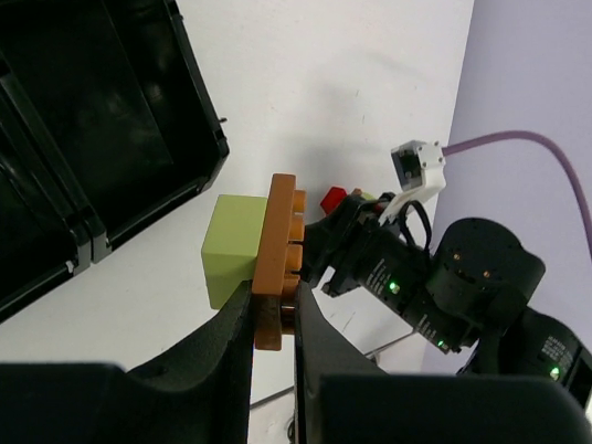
1. What's the depth of the orange lego seen at [275, 244] in this frame, in inches? Reply in plain English.
The orange lego seen at [275, 244] appears at a camera distance of 5.6 inches.
2. Need the farther of point [197, 90] and the yellow-green brick seen at [233, 249] from the camera. Reply in plain English.
Depth comparison of point [197, 90] and the yellow-green brick seen at [233, 249]: the farther is point [197, 90].
3. Depth of point [430, 50] from the viewer, in inches? Reply in plain English.
Point [430, 50] appears at a camera distance of 26.1 inches.
4. Determine whether point [88, 32] is positioned at a distance of less than 7 inches from the camera. True or false?
false
